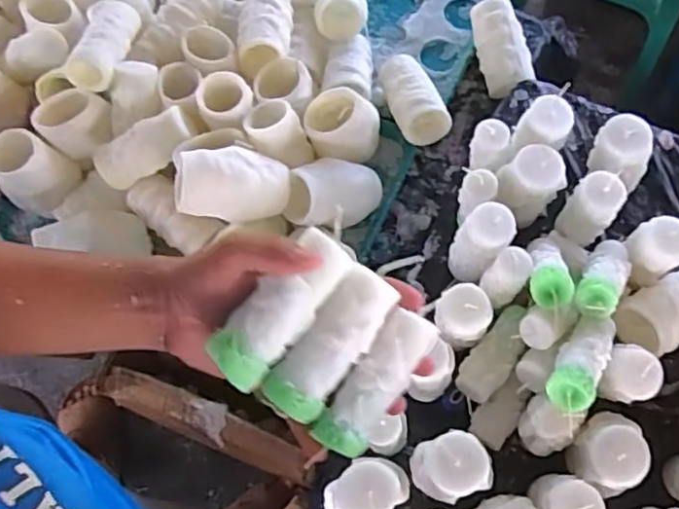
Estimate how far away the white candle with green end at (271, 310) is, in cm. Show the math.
Endpoints: (337, 240), (223, 376)
Real span ≈ 11.1 cm
Apparent span = √((337 − 223)² + (376 − 240)²) = 177 px
Focal length ≈ 640 px
Depth = focal length × real span / apparent span = 640 × 11.1 / 177 = 40.1 cm
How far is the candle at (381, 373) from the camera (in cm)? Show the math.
Endpoints: (421, 316), (329, 449)
Real span ≈ 10.9 cm
Apparent span = √((421 − 329)² + (449 − 316)²) = 162 px
Depth = focal length × real span / apparent span = 640 × 10.9 / 162 = 43.1 cm
